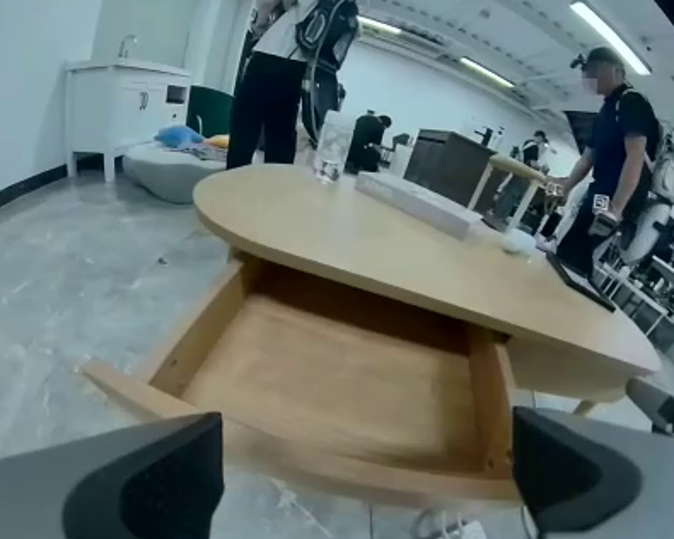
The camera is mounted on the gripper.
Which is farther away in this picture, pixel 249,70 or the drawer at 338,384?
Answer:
Pixel 249,70 is more distant.
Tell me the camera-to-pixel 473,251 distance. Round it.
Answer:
About 42cm from the camera.
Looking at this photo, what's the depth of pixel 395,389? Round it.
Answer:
I'd say 27cm.
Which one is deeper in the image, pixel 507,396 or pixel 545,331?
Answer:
Pixel 545,331 is further away.
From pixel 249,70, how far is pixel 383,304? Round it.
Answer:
Estimated: 145cm.
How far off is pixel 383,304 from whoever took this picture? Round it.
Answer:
38cm, roughly.
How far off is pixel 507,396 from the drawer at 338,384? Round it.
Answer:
I get 18cm.
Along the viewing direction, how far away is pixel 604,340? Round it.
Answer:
I'd estimate 27cm.
